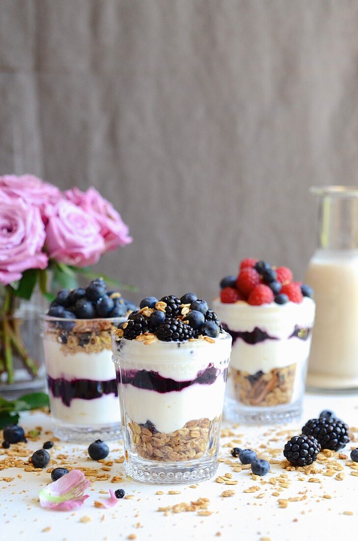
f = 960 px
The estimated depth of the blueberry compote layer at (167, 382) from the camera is 622mm.
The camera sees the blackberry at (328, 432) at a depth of 683mm.
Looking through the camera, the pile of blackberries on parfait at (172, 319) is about 626mm away.
